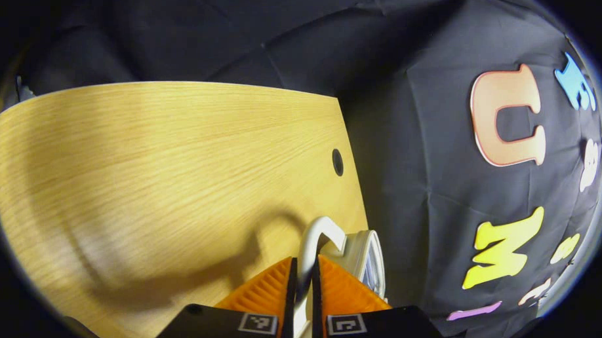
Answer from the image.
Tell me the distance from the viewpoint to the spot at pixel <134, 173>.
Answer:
9.3 centimeters
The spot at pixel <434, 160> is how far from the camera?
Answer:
41.6 centimeters
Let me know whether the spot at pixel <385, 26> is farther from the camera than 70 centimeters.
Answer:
no
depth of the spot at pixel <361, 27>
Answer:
36.6 centimeters
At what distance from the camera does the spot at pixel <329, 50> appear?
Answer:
42.1 centimeters
